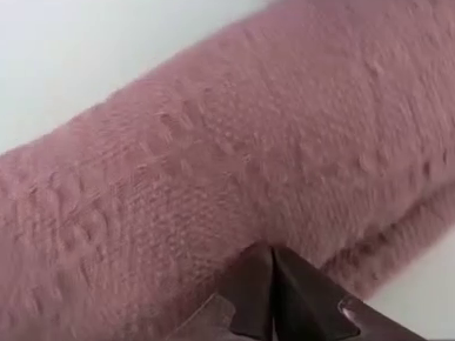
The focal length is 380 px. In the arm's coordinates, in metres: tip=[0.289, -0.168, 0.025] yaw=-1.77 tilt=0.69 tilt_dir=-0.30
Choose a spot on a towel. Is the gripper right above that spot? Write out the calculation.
Towel: pixel (243, 160)
Where the gripper would land: (257, 278)
Error right in the image ≈ -0.008 m
Error up in the image ≈ 0.028 m
Image right, in the arm's axes = (cos(yaw), sin(yaw)) = (cos(-1.77), sin(-1.77)) = (-0.198, -0.980)
Image up, in the arm's axes = (-sin(yaw), cos(yaw)) = (0.980, -0.198)
Move = error right × image right + error up × image up = -0.008 × (-0.198, -0.980) + 0.028 × (0.980, -0.198) = (0.029, 0.002) m
Target = tip + move = (0.289, -0.168) + (0.029, 0.002) = (0.318, -0.166) m
Distance to move = √(0.029² + 0.002²) = 0.029 m
Lined up (within 0.02 m)? 0.029 ≥ 0.02, so no
